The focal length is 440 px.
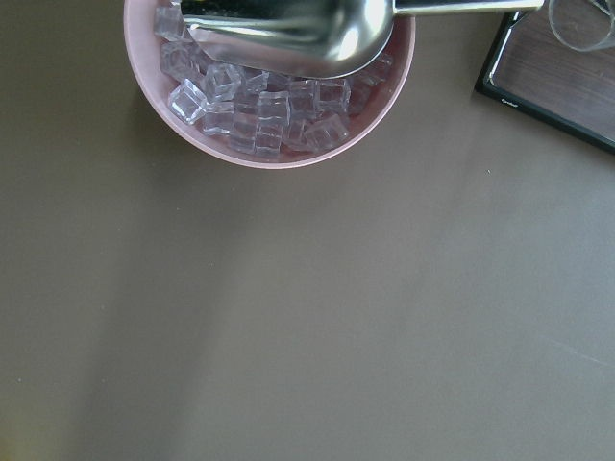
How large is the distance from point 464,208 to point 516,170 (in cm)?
6.2

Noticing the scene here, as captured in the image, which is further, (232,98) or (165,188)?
(165,188)

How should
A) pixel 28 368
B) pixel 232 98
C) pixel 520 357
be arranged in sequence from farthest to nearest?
1. pixel 520 357
2. pixel 28 368
3. pixel 232 98

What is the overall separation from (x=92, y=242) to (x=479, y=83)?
378 mm

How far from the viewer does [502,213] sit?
41.8 cm

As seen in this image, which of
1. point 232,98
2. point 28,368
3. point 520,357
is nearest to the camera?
point 232,98

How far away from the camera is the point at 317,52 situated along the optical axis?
30.4 centimetres

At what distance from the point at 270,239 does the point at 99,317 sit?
0.165 metres

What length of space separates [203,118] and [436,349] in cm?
28.9

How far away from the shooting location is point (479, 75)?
0.415 m

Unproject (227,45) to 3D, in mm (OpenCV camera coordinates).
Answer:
(-59, -132, 319)

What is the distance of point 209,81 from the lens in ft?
1.111

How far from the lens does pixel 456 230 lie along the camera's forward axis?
414 mm

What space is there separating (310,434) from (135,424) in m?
0.157

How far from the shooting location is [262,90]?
34.4 centimetres

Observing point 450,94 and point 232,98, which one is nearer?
point 232,98

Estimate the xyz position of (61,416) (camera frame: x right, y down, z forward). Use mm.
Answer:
(-218, 165, 389)

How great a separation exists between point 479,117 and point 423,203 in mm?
97

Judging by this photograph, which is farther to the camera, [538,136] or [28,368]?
[538,136]

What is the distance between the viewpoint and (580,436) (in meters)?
0.422

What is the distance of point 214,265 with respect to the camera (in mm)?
399

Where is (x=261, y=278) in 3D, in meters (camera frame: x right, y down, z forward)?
(-0.042, 0.044, 0.402)

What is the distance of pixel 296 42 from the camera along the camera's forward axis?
303mm
